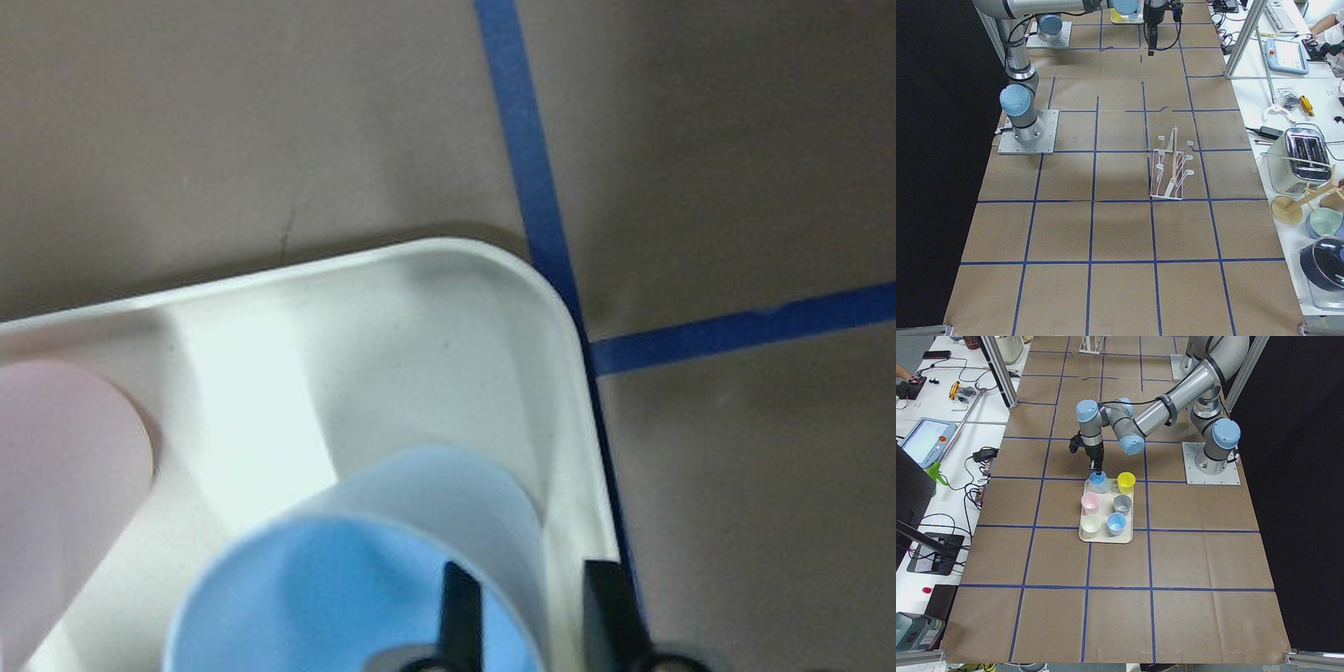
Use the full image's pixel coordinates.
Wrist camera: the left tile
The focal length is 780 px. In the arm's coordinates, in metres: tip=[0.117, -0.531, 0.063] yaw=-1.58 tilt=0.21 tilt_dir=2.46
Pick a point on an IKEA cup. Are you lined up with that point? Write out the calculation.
IKEA cup: pixel (338, 588)
Spot straight below the gripper: (539, 600)
Offset right in the image ≈ -0.053 m
Offset up in the image ≈ -0.020 m
Image right, in the arm's axes = (cos(yaw), sin(yaw)) = (cos(-1.58), sin(-1.58)) = (-0.009, -1.000)
Image up, in the arm's axes = (-sin(yaw), cos(yaw)) = (1.000, -0.009)
Move = offset right × image right + offset up × image up = -0.053 × (-0.009, -1.000) + (-0.020) × (1.000, -0.009) = (-0.020, 0.053) m
Target = tip + move = (0.117, -0.531) + (-0.020, 0.053) = (0.097, -0.478) m
Length of the move = √((-0.020)² + 0.053²) = 0.057 m
Lined up (within 0.02 m)? 0.057 ≥ 0.02, so no
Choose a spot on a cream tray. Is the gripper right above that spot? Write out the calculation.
Cream tray: pixel (509, 299)
Spot straight below the gripper: (539, 600)
Offset right in the image ≈ -0.012 m
Offset up in the image ≈ 0.048 m
Image right, in the arm's axes = (cos(yaw), sin(yaw)) = (cos(-1.58), sin(-1.58)) = (-0.009, -1.000)
Image up, in the arm's axes = (-sin(yaw), cos(yaw)) = (1.000, -0.009)
Move = offset right × image right + offset up × image up = -0.012 × (-0.009, -1.000) + 0.048 × (1.000, -0.009) = (0.048, 0.012) m
Target = tip + move = (0.117, -0.531) + (0.048, 0.012) = (0.165, -0.519) m
Length of the move = √(0.048² + 0.012²) = 0.049 m
Lined up (within 0.02 m)? 0.049 ≥ 0.02, so no
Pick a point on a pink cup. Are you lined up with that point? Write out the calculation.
Pink cup: pixel (17, 501)
Spot straight below the gripper: (539, 600)
Offset right in the image ≈ -0.116 m
Offset up in the image ≈ 0.014 m
Image right, in the arm's axes = (cos(yaw), sin(yaw)) = (cos(-1.58), sin(-1.58)) = (-0.009, -1.000)
Image up, in the arm's axes = (-sin(yaw), cos(yaw)) = (1.000, -0.009)
Move = offset right × image right + offset up × image up = -0.116 × (-0.009, -1.000) + 0.014 × (1.000, -0.009) = (0.015, 0.116) m
Target = tip + move = (0.117, -0.531) + (0.015, 0.116) = (0.132, -0.415) m
Length of the move = √(0.015² + 0.116²) = 0.117 m
Lined up (within 0.02 m)? 0.117 ≥ 0.02, so no
